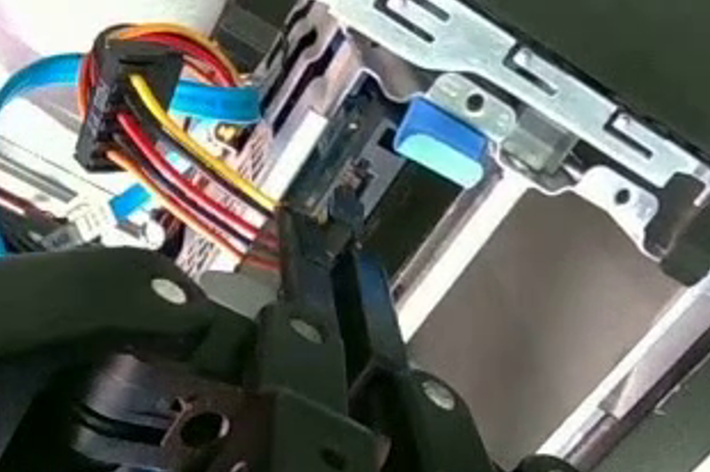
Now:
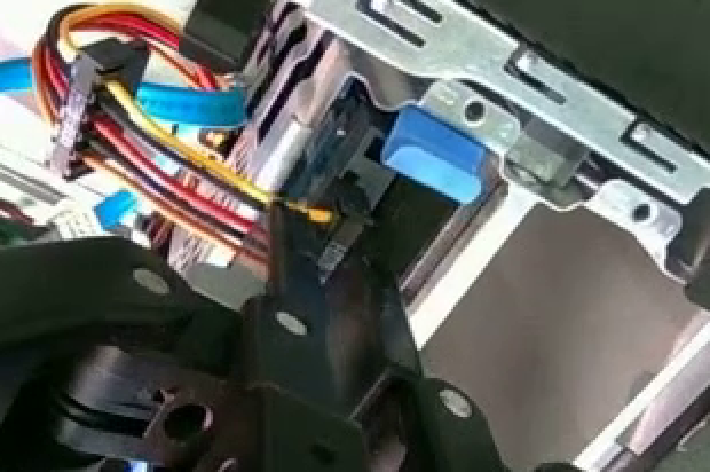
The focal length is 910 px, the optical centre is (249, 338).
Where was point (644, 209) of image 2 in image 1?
[625, 194]
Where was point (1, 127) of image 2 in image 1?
[17, 128]
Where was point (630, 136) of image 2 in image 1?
[613, 124]
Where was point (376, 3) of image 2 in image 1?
[392, 3]
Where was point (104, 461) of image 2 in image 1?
moved
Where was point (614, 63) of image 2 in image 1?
[599, 58]
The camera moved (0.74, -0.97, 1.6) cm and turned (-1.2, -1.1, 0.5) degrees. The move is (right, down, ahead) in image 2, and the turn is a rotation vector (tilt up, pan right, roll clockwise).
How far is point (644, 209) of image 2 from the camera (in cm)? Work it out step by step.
Match in image 1: (625, 194)
Lens distortion: small
Corrected for the turn = (625, 194) rotated by (1.2, 1.1, -0.5) degrees = (646, 170)
Parallax in y = 170 - 209 = -39 px
Pixels from centre = 170 - 338 = -168 px
Depth = (focal length * move down - pixels from centre * move ahead) / parallax = (910 * (-0.97) - (-168) * 1.6) / (-39) = (-882.7 - (-268.8)) / (-39) = -613.9 / (-39) = 15.7 cm
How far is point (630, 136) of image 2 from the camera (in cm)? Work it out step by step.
Match in image 1: (613, 124)
Lens distortion: small
Corrected for the turn = (613, 124) rotated by (1.2, 1.1, -0.5) degrees = (633, 99)
Parallax in y = 99 - 136 = -37 px
Pixels from centre = 99 - 338 = -239 px
Depth = (focal length * move down - pixels from centre * move ahead) / parallax = (910 * (-0.97) - (-239) * 1.6) / (-37) = (-882.7 - (-382.4)) / (-37) = -500.3 / (-37) = 13.5 cm
